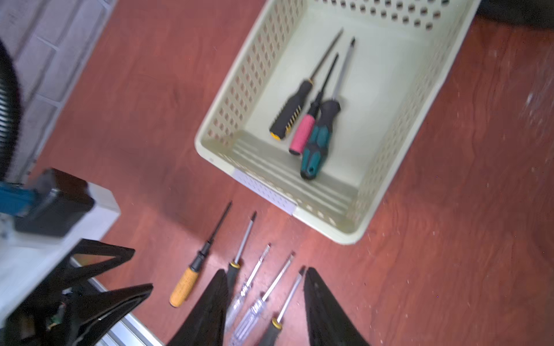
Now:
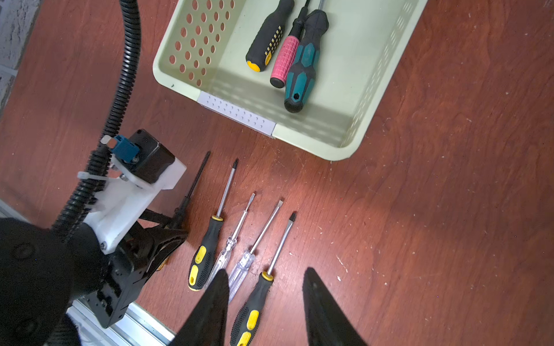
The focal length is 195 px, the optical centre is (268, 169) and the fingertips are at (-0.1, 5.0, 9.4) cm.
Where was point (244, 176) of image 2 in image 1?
[261, 228]
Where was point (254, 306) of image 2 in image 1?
out of view
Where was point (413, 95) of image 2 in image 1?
[410, 175]
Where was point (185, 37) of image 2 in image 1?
[222, 114]
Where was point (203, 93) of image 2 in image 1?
[236, 171]
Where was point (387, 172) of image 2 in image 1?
[385, 240]
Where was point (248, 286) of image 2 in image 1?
[259, 330]
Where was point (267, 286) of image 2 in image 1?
[276, 334]
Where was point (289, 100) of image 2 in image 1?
[304, 172]
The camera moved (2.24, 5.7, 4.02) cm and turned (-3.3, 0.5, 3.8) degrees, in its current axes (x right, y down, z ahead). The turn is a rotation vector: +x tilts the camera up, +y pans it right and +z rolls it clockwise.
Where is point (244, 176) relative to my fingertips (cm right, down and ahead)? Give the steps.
Match in image 1: (261, 228)
Lens distortion: small, but non-square pixels can throw off triangulation
Depth by eye ≈ 24.8 cm
Right of the camera = (x - centre x) × depth / focal length = (244 - 268) × 24.8 / 195 = -3.1 cm
Down from the camera = (y - centre y) × depth / focal length = (176 - 169) × 24.8 / 195 = 0.9 cm
Offset = (right, down, depth) - fingertips = (-3.1, 0.9, 24.8) - (-0.1, 5.0, 9.4) = (-3.0, -4.1, 15.4) cm
Between the fingers? no
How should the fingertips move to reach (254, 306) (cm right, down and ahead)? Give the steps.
Match in image 1: out of view, so can't triangulate
Depth by eye ≈ 21.8 cm
Right of the camera ≈ -1.6 cm
Down from the camera ≈ 14.4 cm
Offset = (right, down, depth) - fingertips = (-1.6, 14.4, 21.8) - (-0.1, 5.0, 9.4) = (-1.5, 9.4, 12.4) cm
Between the fingers? no
